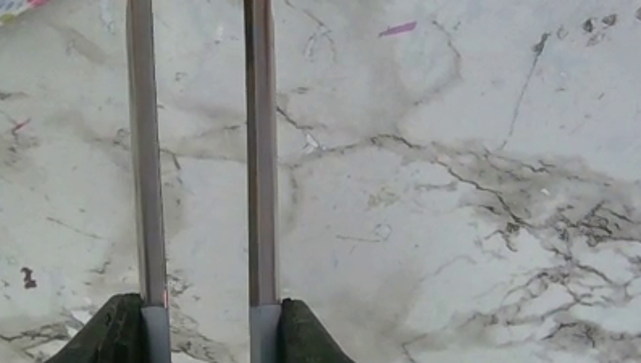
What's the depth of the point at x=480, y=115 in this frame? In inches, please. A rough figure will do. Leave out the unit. 10
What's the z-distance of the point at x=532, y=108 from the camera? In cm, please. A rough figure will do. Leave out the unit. 26
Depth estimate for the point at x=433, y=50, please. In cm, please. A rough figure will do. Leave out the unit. 24
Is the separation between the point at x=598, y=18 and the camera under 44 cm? yes
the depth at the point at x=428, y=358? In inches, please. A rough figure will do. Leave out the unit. 12
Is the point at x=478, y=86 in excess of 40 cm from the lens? no
